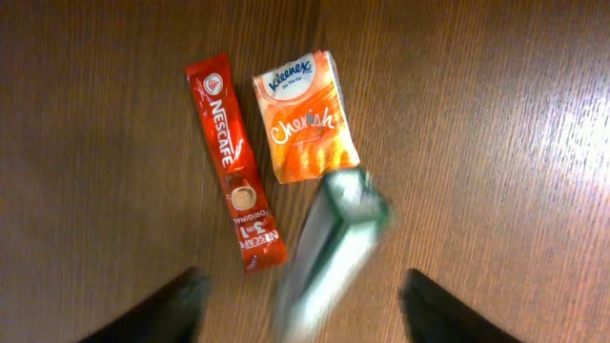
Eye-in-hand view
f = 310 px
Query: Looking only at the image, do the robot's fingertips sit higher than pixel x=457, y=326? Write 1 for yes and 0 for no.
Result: 1.
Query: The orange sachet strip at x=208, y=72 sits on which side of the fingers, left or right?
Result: Left.
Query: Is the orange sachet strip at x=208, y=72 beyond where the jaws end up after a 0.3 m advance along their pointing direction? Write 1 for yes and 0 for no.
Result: 0
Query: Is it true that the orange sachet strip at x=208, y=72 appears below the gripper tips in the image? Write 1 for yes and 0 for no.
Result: 0.
